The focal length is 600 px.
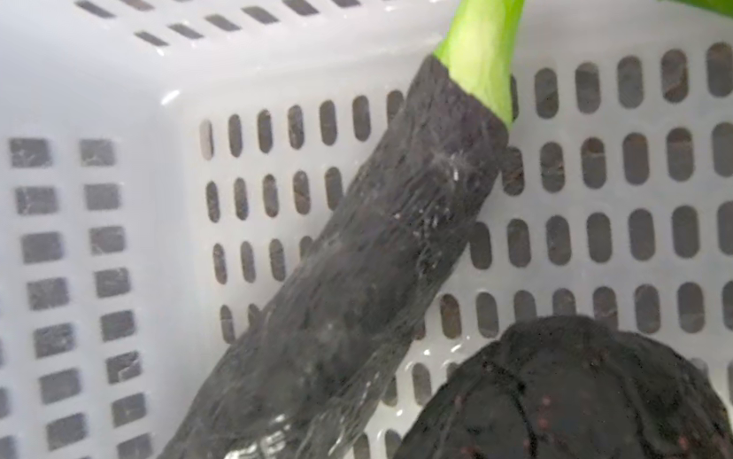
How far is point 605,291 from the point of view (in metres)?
0.126

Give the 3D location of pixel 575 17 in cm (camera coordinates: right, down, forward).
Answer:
(4.6, -4.4, 12.4)

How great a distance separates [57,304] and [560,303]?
0.120m

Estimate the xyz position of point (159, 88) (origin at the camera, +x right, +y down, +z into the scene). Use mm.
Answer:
(-50, -35, 176)

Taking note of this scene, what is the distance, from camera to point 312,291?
0.131 m

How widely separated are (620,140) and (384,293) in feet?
0.194

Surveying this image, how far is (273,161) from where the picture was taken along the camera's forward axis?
0.554 ft

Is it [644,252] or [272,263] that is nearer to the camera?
[644,252]

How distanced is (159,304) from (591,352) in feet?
0.426

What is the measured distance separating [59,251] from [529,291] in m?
0.113

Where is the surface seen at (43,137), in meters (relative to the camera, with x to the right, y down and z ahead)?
(-0.071, -0.020, 0.166)

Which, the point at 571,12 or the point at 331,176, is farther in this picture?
the point at 331,176

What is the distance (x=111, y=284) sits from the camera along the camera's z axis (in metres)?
0.176

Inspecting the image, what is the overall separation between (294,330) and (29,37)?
85 mm

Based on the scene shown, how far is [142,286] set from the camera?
0.591ft

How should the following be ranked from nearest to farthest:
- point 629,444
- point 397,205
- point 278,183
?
1. point 629,444
2. point 397,205
3. point 278,183

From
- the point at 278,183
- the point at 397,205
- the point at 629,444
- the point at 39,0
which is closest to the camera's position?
the point at 629,444

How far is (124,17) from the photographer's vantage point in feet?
0.501

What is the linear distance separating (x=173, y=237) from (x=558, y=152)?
10.8 centimetres

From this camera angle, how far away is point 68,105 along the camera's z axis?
168mm

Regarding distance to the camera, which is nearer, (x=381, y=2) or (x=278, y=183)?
(x=381, y=2)

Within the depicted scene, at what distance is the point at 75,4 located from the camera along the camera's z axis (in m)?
0.149

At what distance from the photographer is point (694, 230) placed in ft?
0.377
